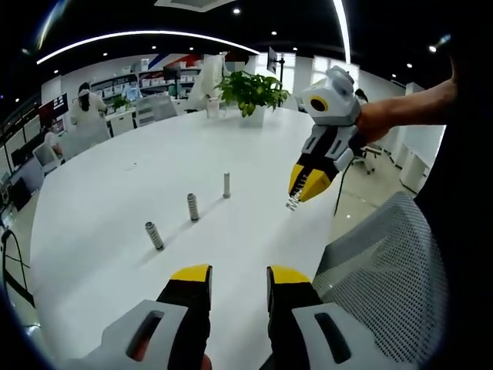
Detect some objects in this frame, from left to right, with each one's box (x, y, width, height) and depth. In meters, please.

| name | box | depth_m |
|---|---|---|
| white cabinet | [109, 112, 25, 25] | 2.027 |
| green potted plant | [112, 96, 17, 17] | 2.239 |
| gray mesh chair | [135, 96, 21, 30] | 2.285 |
| gray mesh chair | [152, 95, 25, 26] | 2.202 |
| computer monitor | [163, 64, 18, 16] | 2.875 |
| white cabinet | [172, 99, 15, 16] | 2.832 |
| green potted plant | [216, 71, 73, 55] | 0.720 |
| computer monitor | [267, 47, 10, 28] | 1.560 |

